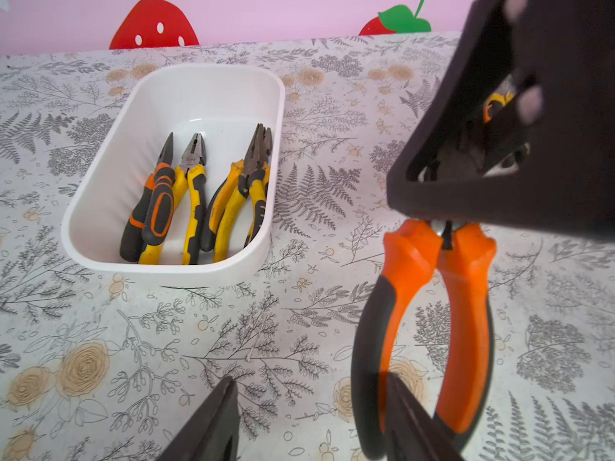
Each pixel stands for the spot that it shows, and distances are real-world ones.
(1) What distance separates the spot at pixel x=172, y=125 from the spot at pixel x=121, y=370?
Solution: 25.9 centimetres
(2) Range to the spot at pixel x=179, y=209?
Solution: 28.8 centimetres
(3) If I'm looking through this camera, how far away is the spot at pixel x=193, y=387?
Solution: 20.6 centimetres
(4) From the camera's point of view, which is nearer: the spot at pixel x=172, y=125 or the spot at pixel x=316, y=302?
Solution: the spot at pixel x=316, y=302
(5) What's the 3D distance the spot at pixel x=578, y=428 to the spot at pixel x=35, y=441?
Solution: 40.3 centimetres
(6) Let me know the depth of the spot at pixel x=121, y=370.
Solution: 21.4 centimetres
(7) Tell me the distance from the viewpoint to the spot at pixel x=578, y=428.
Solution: 17.9 centimetres
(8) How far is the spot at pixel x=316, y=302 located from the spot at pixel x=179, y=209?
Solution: 17.7 centimetres
